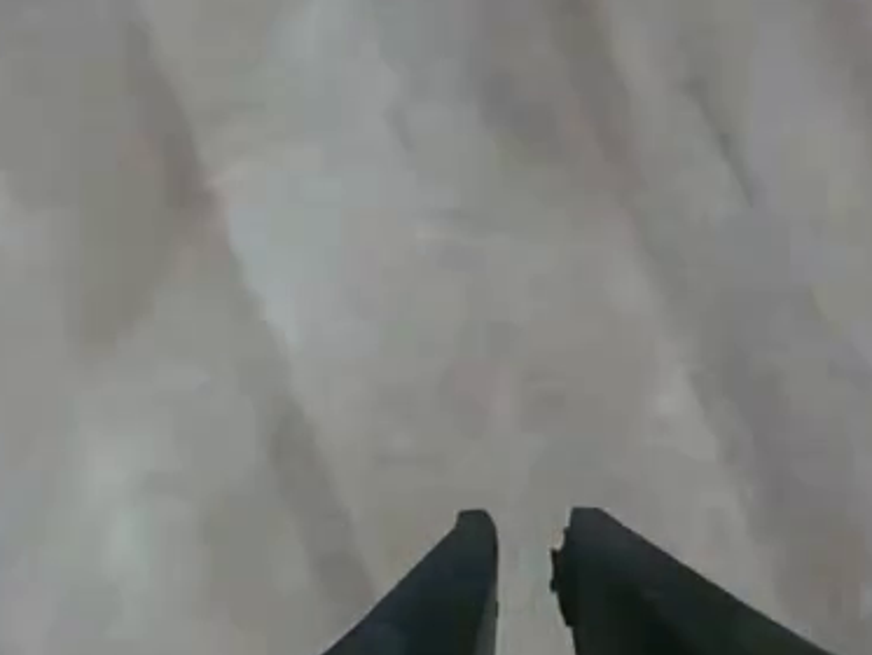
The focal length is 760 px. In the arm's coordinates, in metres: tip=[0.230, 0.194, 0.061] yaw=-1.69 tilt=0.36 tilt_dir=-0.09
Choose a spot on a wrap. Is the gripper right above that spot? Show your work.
Wrap: pixel (405, 263)
Going straight down, the gripper lands at: (506, 489)
Gap right in the picture ~ -0.023 m
Gap up in the picture ~ 0.052 m
Picture right, in the arm's axes = (cos(yaw), sin(yaw)) = (cos(-1.69), sin(-1.69)) = (-0.119, -0.993)
Picture up, in the arm's axes = (-sin(yaw), cos(yaw)) = (0.993, -0.119)
Move = gap right * picture right + gap up * picture up = -0.023 * (-0.119, -0.993) + 0.052 * (0.993, -0.119) = (0.054, 0.017) m
Goal = tip + move = (0.230, 0.194) + (0.054, 0.017) = (0.284, 0.211) m
Distance to move = sqrt(0.054**2 + 0.017**2) = 0.057 m
Lined up (within 0.02 m)? 0.057 >= 0.02, so no
